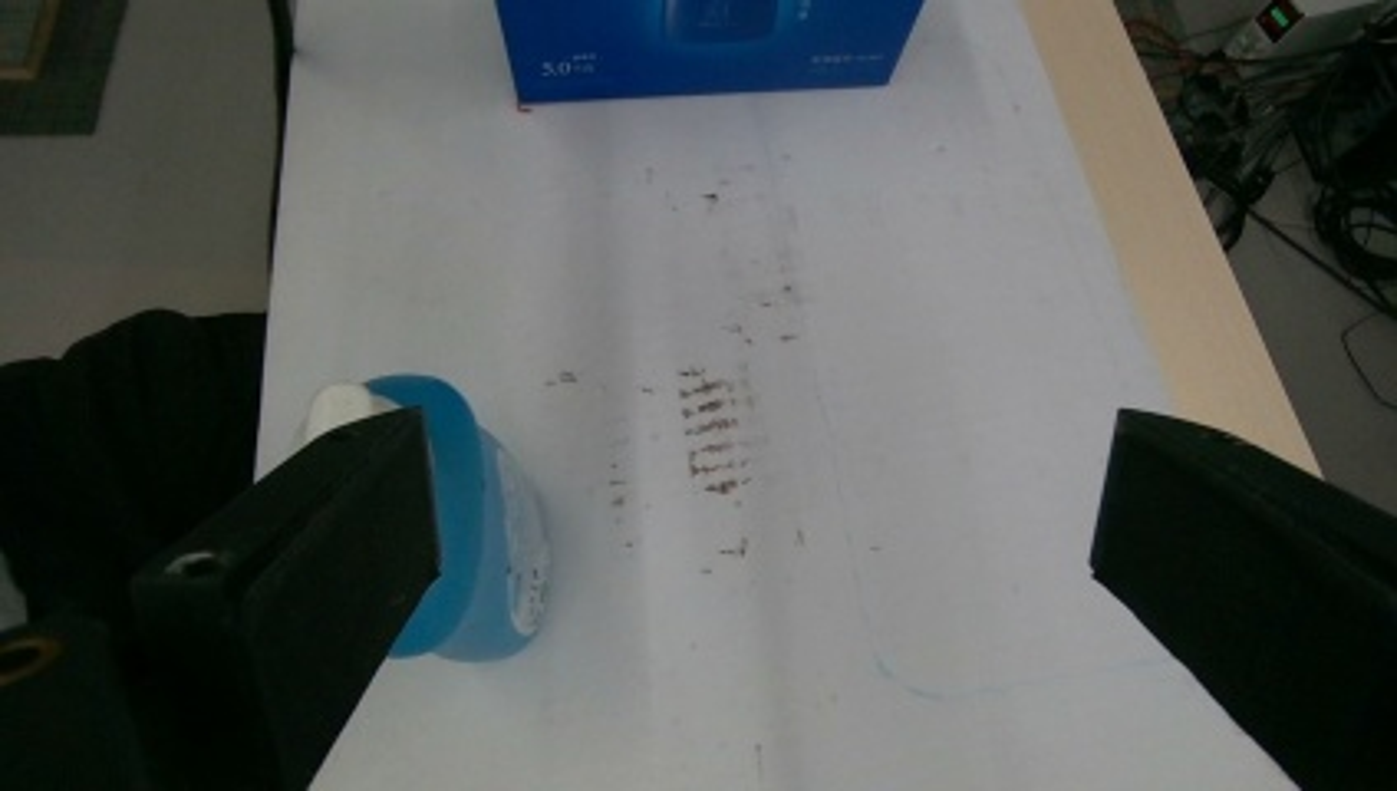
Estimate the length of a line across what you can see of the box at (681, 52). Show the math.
Physical size: about 24.1 cm
Edge pixels: (509, 52), (901, 52)
Size in the image = 901 - 509 = 392 px
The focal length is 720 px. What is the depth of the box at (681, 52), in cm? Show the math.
Depth = focal length * physical size / size in the image = 720 * 24.1 / 392 = 44.3 cm
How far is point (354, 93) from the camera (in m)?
0.452
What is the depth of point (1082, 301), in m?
0.430
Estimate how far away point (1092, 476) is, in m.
0.392
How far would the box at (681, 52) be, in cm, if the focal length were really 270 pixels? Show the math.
Depth = focal length * physical size / size in the image = 270 * 24.1 / 392 = 16.6 cm
